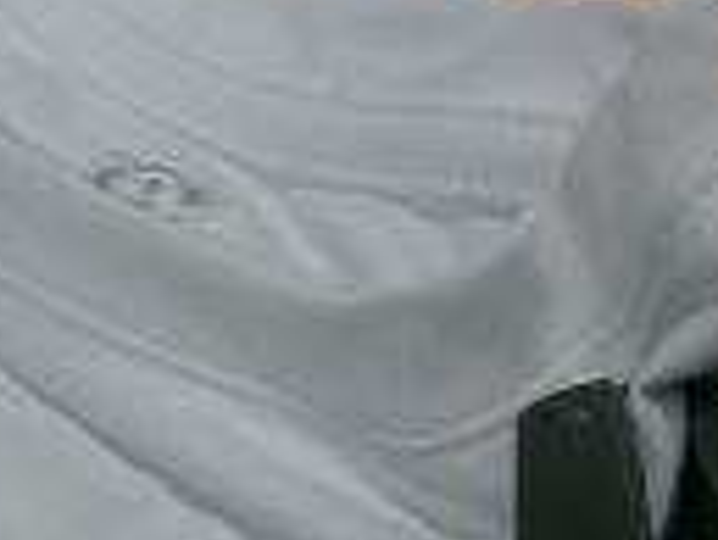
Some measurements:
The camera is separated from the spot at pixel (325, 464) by 10.5 centimetres.
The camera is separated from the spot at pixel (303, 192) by 13.5 centimetres.
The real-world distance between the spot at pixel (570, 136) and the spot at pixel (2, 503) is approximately 6.3 centimetres.
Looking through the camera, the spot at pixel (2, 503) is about 11.5 centimetres away.
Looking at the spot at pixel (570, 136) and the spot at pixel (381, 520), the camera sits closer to the spot at pixel (381, 520).
